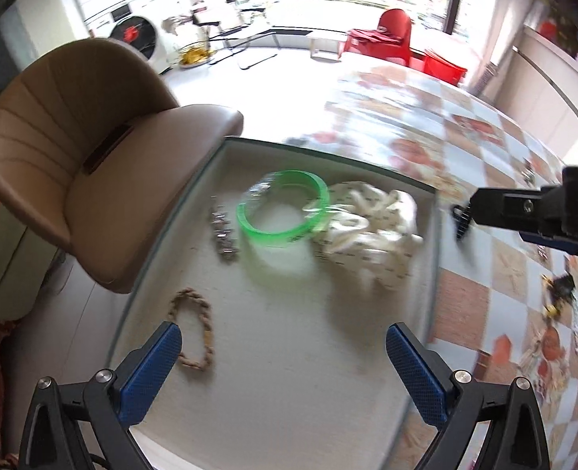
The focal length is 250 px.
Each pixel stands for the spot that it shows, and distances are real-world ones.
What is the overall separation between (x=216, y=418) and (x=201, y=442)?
27mm

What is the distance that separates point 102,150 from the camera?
484mm

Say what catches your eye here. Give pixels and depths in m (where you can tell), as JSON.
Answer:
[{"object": "white dotted scrunchie", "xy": [373, 224], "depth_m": 0.172}, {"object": "braided bracelet", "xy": [195, 332]}, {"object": "shallow tray", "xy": [434, 236], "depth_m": 0.173}, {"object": "green bangle", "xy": [285, 216]}]

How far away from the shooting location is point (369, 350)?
16.1 centimetres

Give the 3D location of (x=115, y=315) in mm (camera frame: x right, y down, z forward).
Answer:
(-663, 296, 735)

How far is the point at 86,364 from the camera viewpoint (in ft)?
2.081

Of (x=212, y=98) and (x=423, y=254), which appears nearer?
(x=423, y=254)

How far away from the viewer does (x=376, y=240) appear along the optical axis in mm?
156

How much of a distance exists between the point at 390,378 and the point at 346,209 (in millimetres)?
138

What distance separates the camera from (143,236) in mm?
369

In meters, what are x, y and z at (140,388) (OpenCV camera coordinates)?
(-0.052, 0.052, 0.062)

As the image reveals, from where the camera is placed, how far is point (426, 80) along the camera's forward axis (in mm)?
342

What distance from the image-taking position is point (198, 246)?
20.6cm

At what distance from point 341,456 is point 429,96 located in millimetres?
485

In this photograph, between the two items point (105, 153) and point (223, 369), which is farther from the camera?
point (105, 153)

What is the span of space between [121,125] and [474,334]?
0.838m

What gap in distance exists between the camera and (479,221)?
17.6 centimetres
